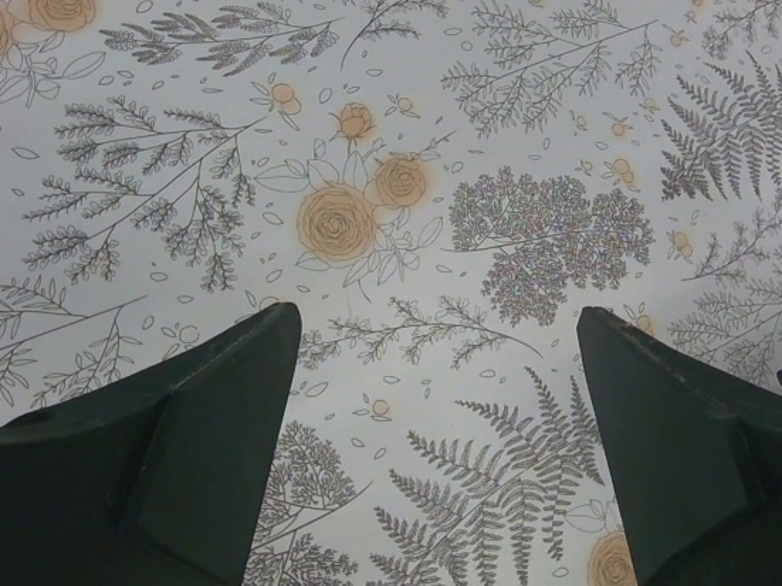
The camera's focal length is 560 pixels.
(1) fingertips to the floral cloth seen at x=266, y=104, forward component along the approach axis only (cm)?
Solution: roughly 15.1 cm
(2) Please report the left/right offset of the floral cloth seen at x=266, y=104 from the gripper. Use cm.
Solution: left: 8.8 cm
